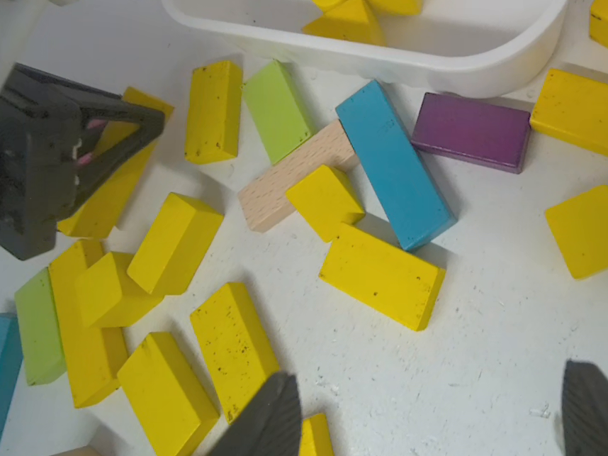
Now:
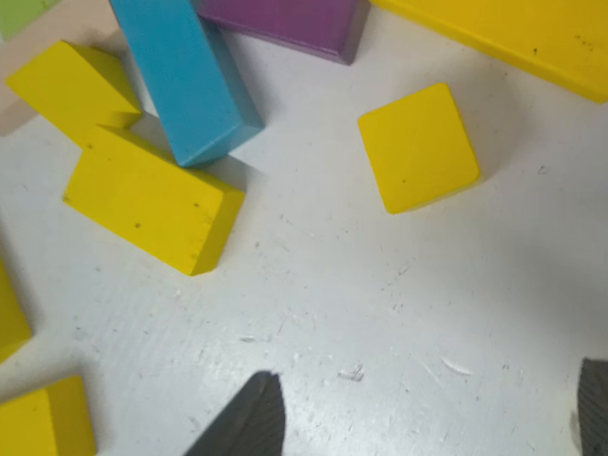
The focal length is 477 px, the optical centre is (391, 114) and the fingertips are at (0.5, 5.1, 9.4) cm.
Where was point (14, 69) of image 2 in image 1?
[288, 184]
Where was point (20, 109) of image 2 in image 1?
[282, 212]
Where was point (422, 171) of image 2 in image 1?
[597, 248]
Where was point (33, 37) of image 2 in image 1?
[293, 162]
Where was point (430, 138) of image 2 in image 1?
[600, 224]
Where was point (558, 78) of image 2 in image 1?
out of view
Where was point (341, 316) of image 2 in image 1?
[529, 365]
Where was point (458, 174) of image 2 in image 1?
out of view
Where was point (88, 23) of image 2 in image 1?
[333, 152]
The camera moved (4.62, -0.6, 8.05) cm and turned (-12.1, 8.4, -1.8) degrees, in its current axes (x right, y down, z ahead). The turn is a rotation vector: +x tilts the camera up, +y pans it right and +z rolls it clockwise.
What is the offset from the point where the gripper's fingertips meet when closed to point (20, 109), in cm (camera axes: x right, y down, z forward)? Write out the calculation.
Match in image 1: (282, 212)
Lens distortion: small
Without the rotation = (282, 212) rotated by (12.1, -8.4, 1.8) degrees = (207, 107)
Disparity in x = 207 - 20 = 187 px
Pixels from centre = 207 - 391 = -184 px
Depth = (focal length * move right - pixels from centre * move ahead) / disparity = (477 * 4.62 - (-184) * 8.05) / 187 = (2203.74 - (-1481.2)) / 187 = 3684.94 / 187 = 19.7 cm
Right of the camera ~ -15.5 cm
Down from the camera ~ -0.2 cm
Offset = (right, down, depth) - fingertips = (-15.5, -0.2, 19.7) - (0.5, 5.1, 9.4) = (-16.0, -5.3, 10.3) cm
Between the fingers? no
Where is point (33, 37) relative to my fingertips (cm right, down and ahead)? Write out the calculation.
Match in image 1: (293, 162)
Lens distortion: small
Without the rotation = (293, 162) rotated by (12.1, -8.4, 1.8) degrees = (217, 56)
Disparity in x = 217 - 33 = 184 px
Pixels from centre = 217 - 391 = -174 px
Depth = (focal length * move right - pixels from centre * move ahead) / disparity = (477 * 4.62 - (-174) * 8.05) / 184 = (2203.74 - (-1400.7)) / 184 = 3604.44 / 184 = 19.6 cm
Right of the camera ~ -14.8 cm
Down from the camera ~ -3.0 cm
Offset = (right, down, depth) - fingertips = (-14.8, -3.0, 19.6) - (0.5, 5.1, 9.4) = (-15.3, -8.1, 10.2) cm
Between the fingers? no
